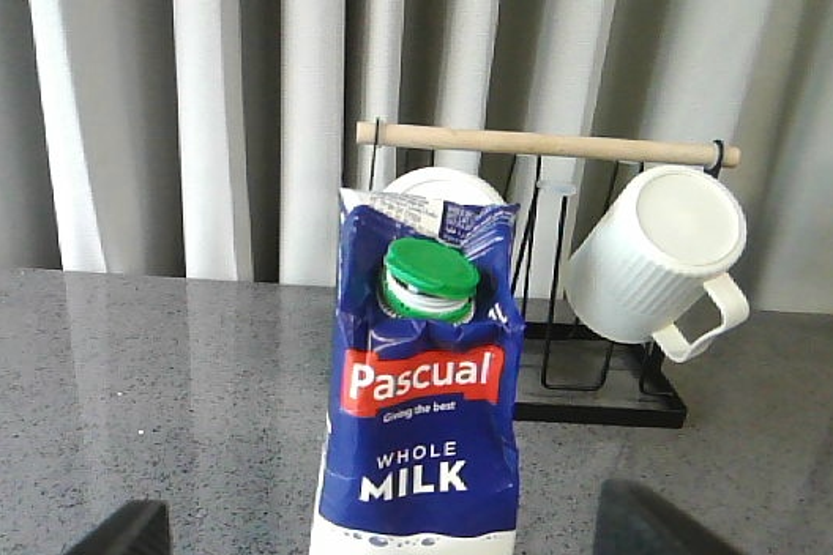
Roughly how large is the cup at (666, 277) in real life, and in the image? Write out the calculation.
Physical span ≈ 11.5 cm
Opposite edges: (617, 341), (731, 194)
Span in the image = √((731 − 617)² + (341 − 194)²) = 186 px
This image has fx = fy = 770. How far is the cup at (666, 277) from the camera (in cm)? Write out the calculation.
Distance from the camera = focal length × physical span ÷ span in the image = 770 × 11.5 ÷ 186 = 47.6 cm
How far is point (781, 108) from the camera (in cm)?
65.1
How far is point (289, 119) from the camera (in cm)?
62.2
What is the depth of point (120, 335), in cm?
58.7
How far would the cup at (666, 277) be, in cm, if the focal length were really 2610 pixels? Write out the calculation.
Distance from the camera = focal length × physical span ÷ span in the image = 2610 × 11.5 ÷ 186 = 161.4 cm
